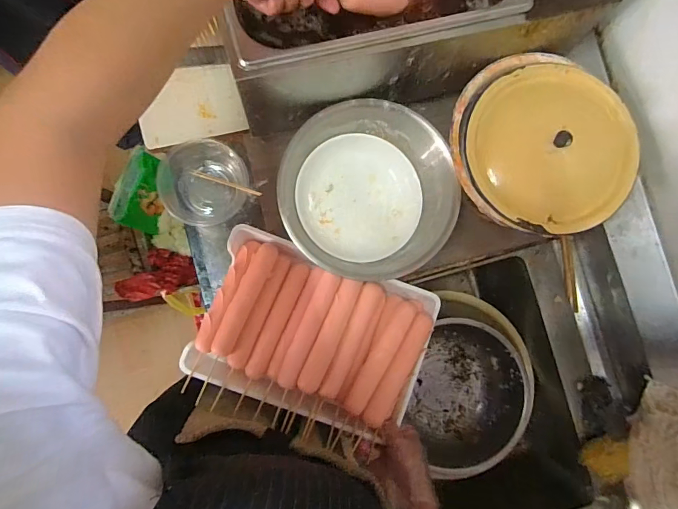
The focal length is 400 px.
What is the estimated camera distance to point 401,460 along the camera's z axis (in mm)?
483

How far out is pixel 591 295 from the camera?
629 mm

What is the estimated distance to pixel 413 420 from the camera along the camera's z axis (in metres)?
0.72

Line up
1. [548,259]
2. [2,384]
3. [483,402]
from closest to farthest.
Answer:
[2,384]
[548,259]
[483,402]

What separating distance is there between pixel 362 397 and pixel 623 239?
16.04 inches

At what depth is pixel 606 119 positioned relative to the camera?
48.6 cm

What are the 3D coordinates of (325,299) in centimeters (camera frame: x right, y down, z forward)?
(-1.7, 5.8, 52.0)

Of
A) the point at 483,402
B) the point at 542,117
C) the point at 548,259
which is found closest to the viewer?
the point at 542,117

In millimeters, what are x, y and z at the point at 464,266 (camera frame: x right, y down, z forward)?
(189, 19, 608)

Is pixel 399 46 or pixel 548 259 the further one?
pixel 548 259

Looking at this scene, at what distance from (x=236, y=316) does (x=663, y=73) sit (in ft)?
1.96

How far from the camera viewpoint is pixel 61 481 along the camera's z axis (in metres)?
0.16

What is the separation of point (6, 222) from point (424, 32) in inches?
16.31

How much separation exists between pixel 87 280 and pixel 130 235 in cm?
111.6

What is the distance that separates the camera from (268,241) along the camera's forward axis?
535 millimetres

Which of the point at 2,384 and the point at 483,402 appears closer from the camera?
the point at 2,384

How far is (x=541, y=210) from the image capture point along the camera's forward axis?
496mm

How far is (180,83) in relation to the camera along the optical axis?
1.826ft

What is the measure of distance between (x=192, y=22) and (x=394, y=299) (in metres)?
0.40

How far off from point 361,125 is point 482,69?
0.543ft

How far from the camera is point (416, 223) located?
56.3 centimetres

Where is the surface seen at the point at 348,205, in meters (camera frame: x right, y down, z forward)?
(0.013, -0.069, 0.569)

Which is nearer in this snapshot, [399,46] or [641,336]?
[399,46]
